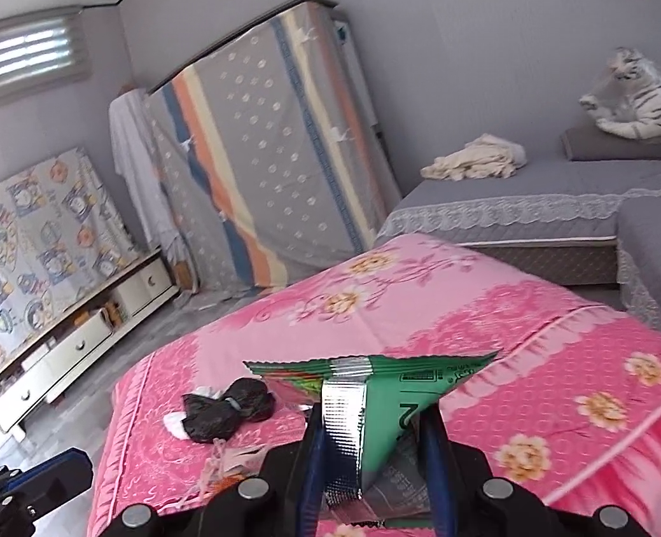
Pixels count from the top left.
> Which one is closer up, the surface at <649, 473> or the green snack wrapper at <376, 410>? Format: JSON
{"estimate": "green snack wrapper at <376, 410>"}
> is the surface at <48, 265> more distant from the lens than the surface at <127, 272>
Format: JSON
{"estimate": false}
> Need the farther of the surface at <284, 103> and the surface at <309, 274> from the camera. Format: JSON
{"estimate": "surface at <309, 274>"}
